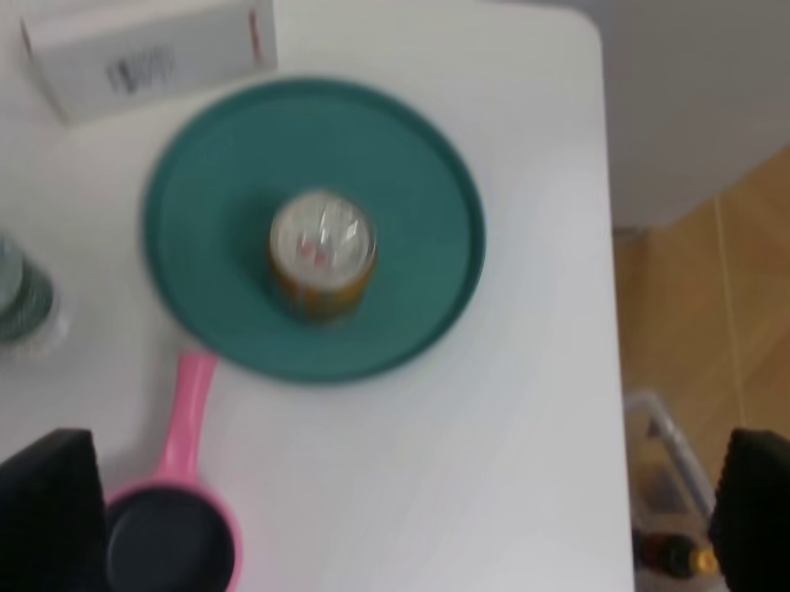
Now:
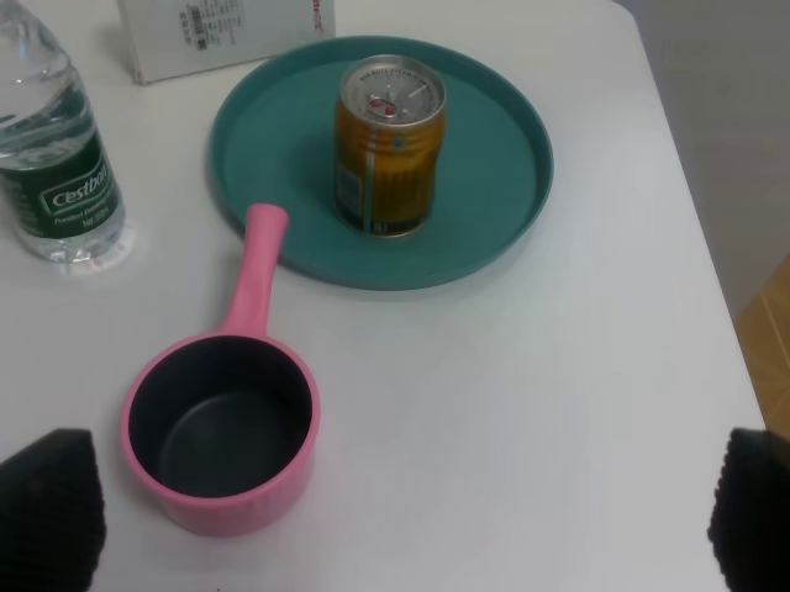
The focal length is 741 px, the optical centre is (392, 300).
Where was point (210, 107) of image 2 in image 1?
[144, 155]
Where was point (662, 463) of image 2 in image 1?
[530, 561]
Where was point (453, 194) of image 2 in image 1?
[384, 273]
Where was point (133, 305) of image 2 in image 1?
[76, 401]
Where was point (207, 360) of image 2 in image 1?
[144, 498]
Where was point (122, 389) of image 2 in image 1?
hidden
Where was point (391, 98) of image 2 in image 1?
[321, 241]
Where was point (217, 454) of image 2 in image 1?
[156, 560]
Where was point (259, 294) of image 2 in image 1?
[190, 444]
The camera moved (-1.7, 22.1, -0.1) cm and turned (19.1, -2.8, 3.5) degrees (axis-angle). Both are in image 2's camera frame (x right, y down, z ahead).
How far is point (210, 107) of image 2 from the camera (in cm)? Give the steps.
Same point in image 1: (144, 155)
Lens distortion: small
Without the rotation = (144, 155) rotated by (-19.1, 2.8, -3.5) degrees = (185, 419)
Disparity in y = 419 - 107 = 312 px
Pixels from centre = 419 - 300 = 119 px
Depth = (focal length × move down - pixels from centre × move ahead) / disparity = (741 × 22.1 - 119 × (-0.1)) / 312 = (16376.1 - (-11.9)) / 312 = 16388 / 312 = 52.5 cm
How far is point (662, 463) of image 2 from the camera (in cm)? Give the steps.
Same point in image 1: (530, 561)
Lens distortion: small
Without the rotation = (530, 561) rotated by (-19.1, 2.8, -3.5) degrees = (628, 882)
Disparity in y = 882 - 463 = 419 px
Pixels from centre = 882 - 300 = 582 px
Depth = (focal length × move down - pixels from centre × move ahead) / disparity = (741 × 22.1 - 582 × (-0.1)) / 419 = (16376.1 - (-58.2)) / 419 = 16434.3 / 419 = 39.2 cm
